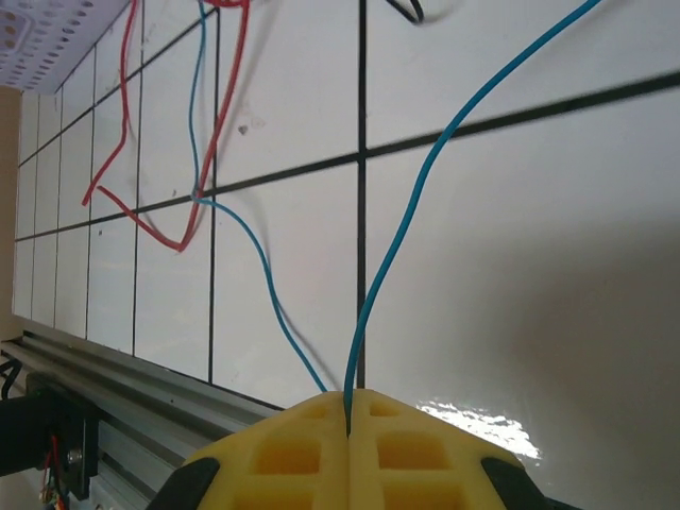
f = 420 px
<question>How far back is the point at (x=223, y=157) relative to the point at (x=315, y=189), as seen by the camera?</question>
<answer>Roughly 4.6 cm.</answer>
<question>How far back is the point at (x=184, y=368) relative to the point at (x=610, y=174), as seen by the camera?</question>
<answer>Roughly 13.5 cm.</answer>
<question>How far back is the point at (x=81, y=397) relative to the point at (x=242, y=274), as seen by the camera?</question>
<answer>Roughly 15.4 cm.</answer>
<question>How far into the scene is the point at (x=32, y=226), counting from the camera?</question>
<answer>Roughly 49.8 cm.</answer>
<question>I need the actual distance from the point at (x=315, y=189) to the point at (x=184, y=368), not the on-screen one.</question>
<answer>Roughly 13.4 cm.</answer>
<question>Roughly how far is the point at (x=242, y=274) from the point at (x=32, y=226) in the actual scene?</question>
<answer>Roughly 44.5 cm.</answer>
